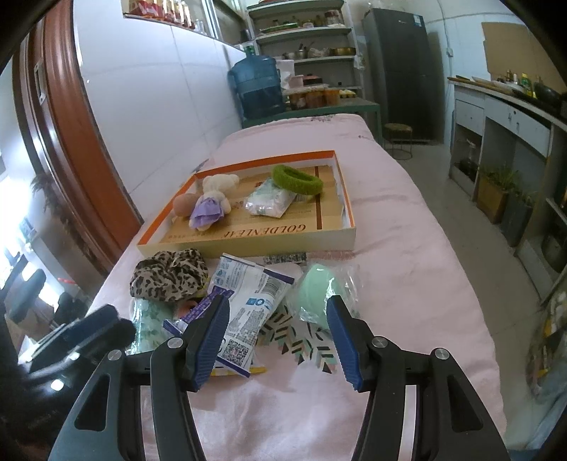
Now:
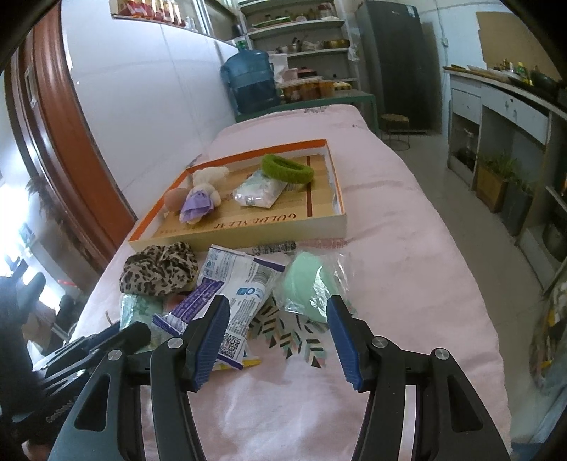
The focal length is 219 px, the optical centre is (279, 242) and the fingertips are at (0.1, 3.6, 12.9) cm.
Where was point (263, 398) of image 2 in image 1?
[274, 402]
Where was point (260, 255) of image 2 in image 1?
[272, 265]
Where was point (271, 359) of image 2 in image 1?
[281, 366]
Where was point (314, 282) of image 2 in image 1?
[326, 292]
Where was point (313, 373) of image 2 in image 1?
[324, 378]
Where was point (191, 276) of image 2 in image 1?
[202, 283]
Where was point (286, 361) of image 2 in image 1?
[296, 367]
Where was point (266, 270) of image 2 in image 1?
[275, 281]
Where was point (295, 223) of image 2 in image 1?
[305, 235]
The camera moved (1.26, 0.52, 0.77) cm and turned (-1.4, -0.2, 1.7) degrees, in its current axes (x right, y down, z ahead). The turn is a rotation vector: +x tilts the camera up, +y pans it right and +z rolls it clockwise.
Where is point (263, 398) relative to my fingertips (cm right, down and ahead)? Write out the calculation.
Same point in image 1: (274, 402)
Lens distortion: too large to triangulate
Estimated depth ≈ 12.6 cm
Right of the camera ≈ -1.1 cm
Down from the camera ≈ 11.0 cm
Offset = (right, down, depth) - fingertips = (-1.1, 11.0, 12.6) - (0.1, 3.6, 12.9) = (-1.2, 7.4, -0.3) cm
If I closed now, would that point be between the fingertips? no
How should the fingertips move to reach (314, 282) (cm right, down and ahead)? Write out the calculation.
Same point in image 1: (326, 292)
Lens distortion: too large to triangulate
Estimated depth ≈ 15.5 cm
Right of the camera = (x - centre x) * depth / focal length = (314 - 279) * 15.5 / 219 = 2.5 cm
Down from the camera = (y - centre y) * depth / focal length = (282 - 242) * 15.5 / 219 = 2.8 cm
Offset = (right, down, depth) - fingertips = (2.5, 2.8, 15.5) - (0.1, 3.6, 12.9) = (2.4, -0.8, 2.6) cm
If I closed now, would that point be between the fingertips? no
